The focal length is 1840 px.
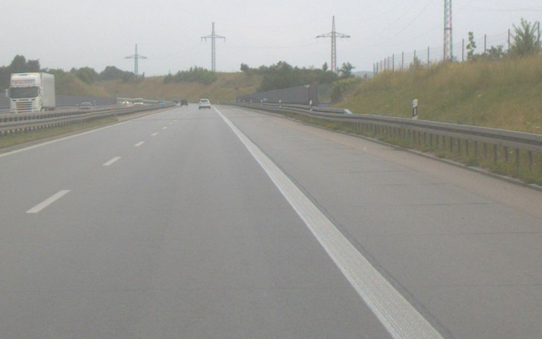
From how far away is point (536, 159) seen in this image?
36637 millimetres

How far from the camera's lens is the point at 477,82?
63.6 m

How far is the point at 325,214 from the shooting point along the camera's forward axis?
2344 cm

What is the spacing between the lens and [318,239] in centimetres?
1947

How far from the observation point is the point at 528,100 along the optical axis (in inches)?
1932

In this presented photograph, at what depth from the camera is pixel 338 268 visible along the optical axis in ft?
54.0

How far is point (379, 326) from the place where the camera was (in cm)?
1237

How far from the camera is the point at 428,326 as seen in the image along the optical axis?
12329mm

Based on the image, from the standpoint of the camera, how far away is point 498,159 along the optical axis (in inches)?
1509
